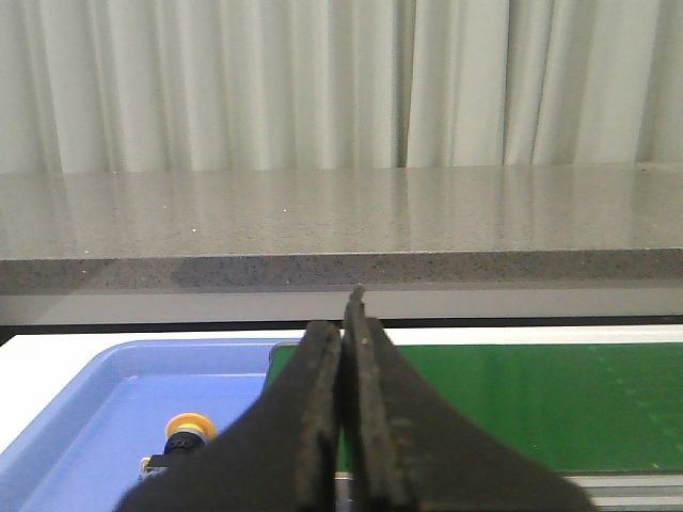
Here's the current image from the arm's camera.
nearer of the button at (189, 435) and the blue tray at (86, 410):
button
the spot at pixel (435, 152) camera range (centimetres):
122
relative depth the spot at pixel (638, 99) wrt the green belt at (534, 405) (centimetres):
79
camera-to-spot at pixel (315, 361) distance (centimetres):
10
depth reading for the spot at pixel (316, 422) (centimetres):
8
distance camera to the spot at pixel (329, 78) (centimetres):
115
the button at (189, 435) → the green belt at (534, 405) length (centimetres):
25
